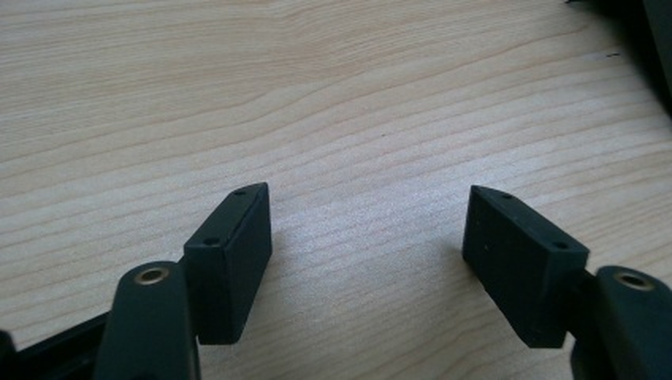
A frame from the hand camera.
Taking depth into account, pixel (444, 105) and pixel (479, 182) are 0.04 m apart.
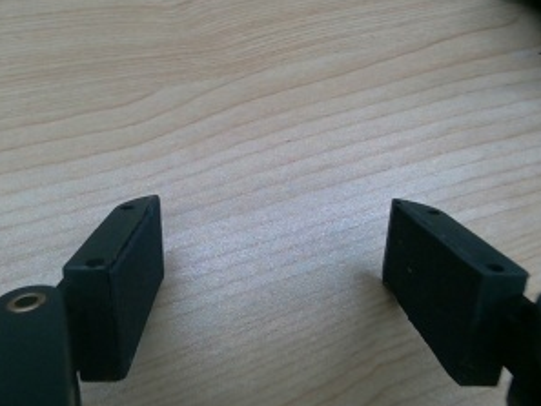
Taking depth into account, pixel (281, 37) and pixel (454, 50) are 0.07 m apart.
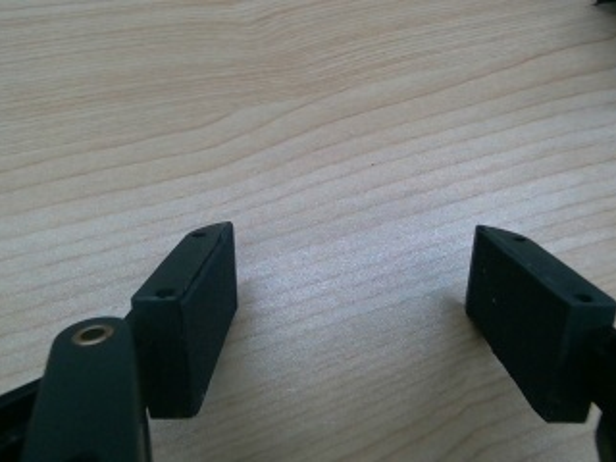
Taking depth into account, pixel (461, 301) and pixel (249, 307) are 0.06 m apart.
